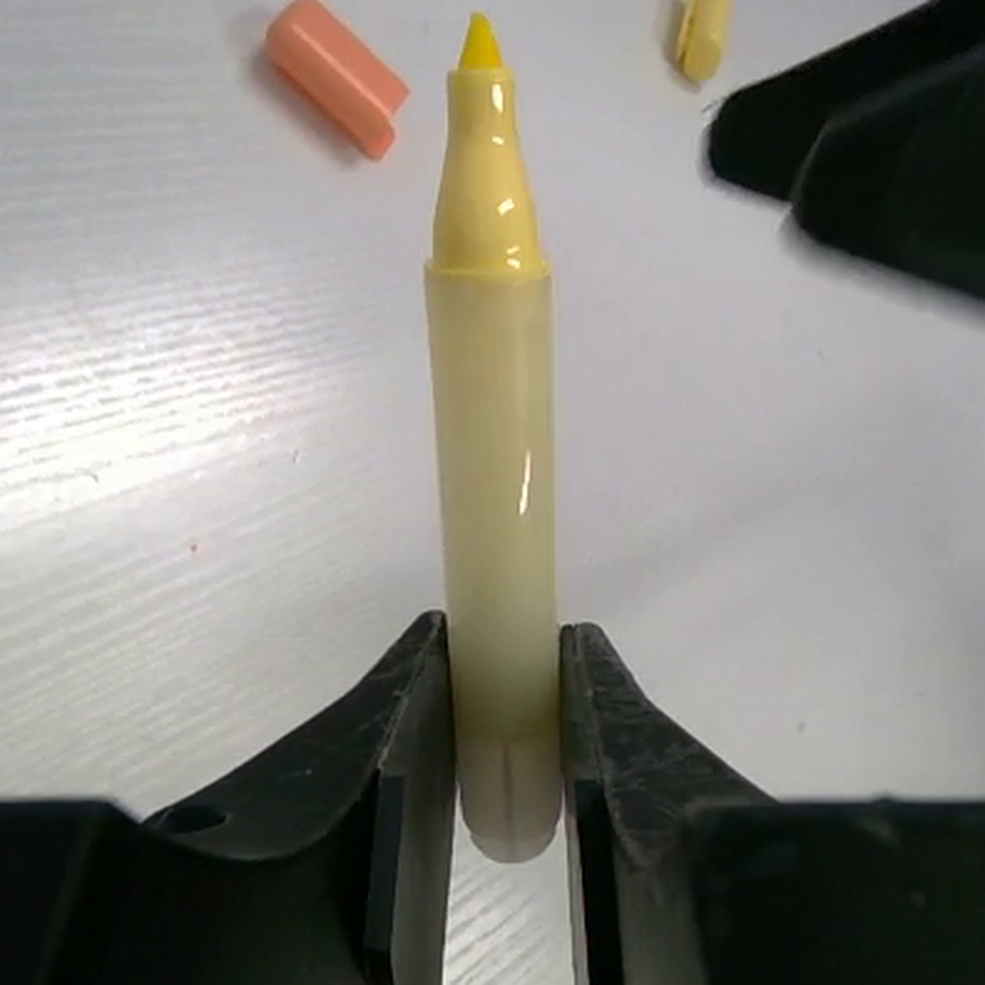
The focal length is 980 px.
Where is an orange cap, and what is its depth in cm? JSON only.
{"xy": [324, 58], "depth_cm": 27.0}
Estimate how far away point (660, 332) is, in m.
0.35
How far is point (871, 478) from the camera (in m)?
0.41
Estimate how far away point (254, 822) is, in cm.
7.4
